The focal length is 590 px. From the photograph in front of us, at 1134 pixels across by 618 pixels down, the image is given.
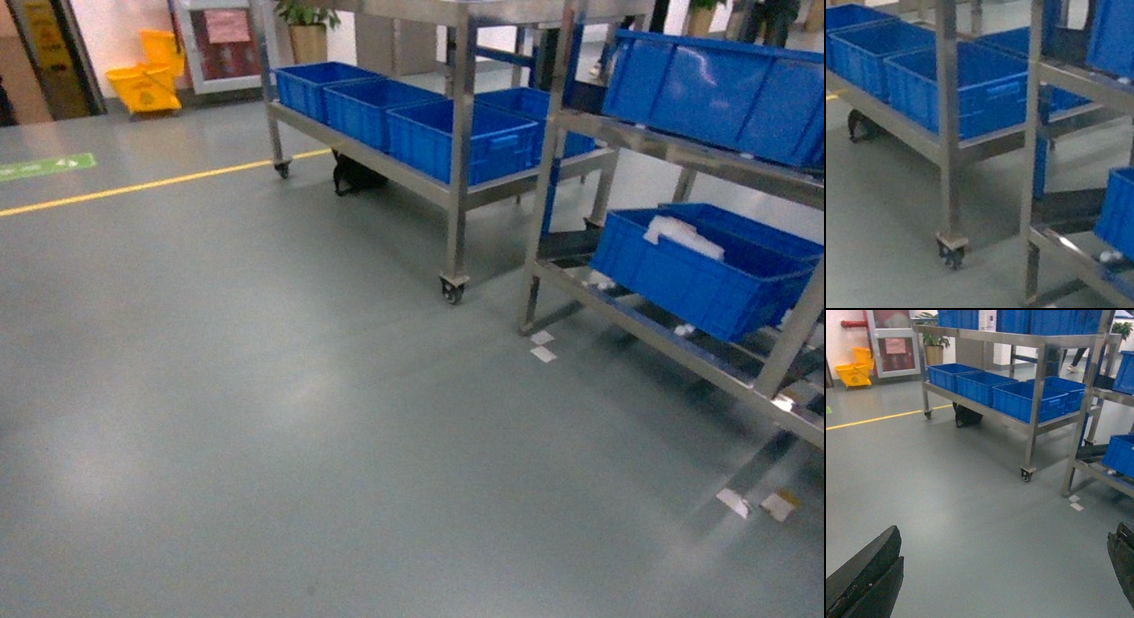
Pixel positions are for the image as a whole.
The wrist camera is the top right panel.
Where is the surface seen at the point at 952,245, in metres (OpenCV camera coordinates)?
(-0.081, 0.271, 1.715)

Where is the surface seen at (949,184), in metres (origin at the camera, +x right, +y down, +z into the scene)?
(-0.087, 0.087, 1.651)

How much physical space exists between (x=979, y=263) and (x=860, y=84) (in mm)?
794

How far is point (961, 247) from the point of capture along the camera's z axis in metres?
1.745

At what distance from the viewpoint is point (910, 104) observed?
182.2cm

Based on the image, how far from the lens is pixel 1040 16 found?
4.185 ft

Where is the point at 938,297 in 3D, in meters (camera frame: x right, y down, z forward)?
(-0.119, 0.408, 1.641)

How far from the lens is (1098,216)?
5.203 ft

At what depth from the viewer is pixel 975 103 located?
1640 mm

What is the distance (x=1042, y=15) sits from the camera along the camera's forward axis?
127.1cm

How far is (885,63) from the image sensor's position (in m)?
1.903

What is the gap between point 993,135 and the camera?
66.93 inches

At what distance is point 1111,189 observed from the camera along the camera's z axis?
141.6 centimetres
